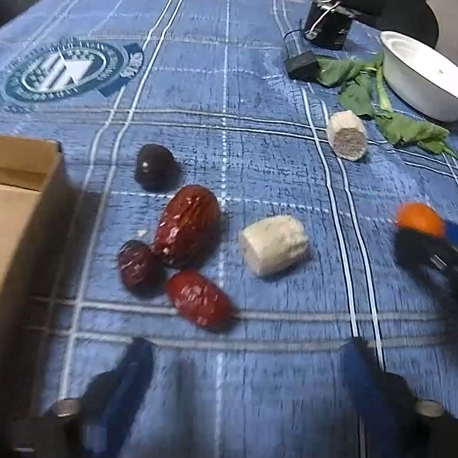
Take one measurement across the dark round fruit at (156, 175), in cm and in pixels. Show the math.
Physical size ≈ 2.8 cm
Opposite edges: (154, 193), (160, 144)
Apparent size = sqrt((160 - 154)^2 + (193 - 144)^2) = 49 px
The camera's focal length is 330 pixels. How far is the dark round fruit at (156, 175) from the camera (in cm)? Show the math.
Depth = focal length * physical size / apparent size = 330 * 2.8 / 49 = 18.9 cm
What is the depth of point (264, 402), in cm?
13.8
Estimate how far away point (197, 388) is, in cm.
13.5
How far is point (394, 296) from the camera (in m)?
0.179
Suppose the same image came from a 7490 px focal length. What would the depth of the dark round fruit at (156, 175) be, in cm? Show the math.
Depth = focal length * physical size / apparent size = 7490 * 2.8 / 49 = 428.0 cm
